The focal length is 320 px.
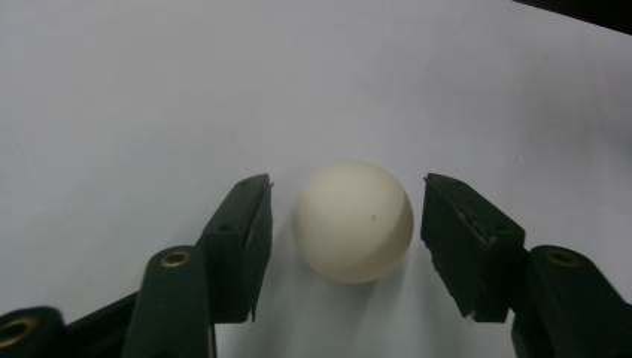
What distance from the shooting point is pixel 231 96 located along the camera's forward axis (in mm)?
171

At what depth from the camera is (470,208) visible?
74 millimetres

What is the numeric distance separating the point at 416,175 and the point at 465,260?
0.271 ft

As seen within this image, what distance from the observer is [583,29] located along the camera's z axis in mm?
266

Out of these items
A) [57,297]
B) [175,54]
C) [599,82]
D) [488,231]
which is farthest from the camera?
[599,82]

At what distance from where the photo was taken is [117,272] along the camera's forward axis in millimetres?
110

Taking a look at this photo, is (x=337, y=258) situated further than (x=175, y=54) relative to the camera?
No

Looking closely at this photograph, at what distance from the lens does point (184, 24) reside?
208mm

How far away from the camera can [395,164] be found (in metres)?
0.153

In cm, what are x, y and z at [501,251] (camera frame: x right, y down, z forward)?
(3.8, 1.5, 6.4)

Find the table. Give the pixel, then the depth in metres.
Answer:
(148, 90), 0.167 metres

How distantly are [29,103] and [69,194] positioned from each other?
6.4cm

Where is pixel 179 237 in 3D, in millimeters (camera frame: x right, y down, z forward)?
(-50, 22, 120)

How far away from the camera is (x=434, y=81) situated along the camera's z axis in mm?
198

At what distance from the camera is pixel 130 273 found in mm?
110

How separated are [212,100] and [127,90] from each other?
0.144 ft

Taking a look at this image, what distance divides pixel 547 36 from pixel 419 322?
25.9cm

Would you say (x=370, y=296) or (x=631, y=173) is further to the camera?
(x=631, y=173)
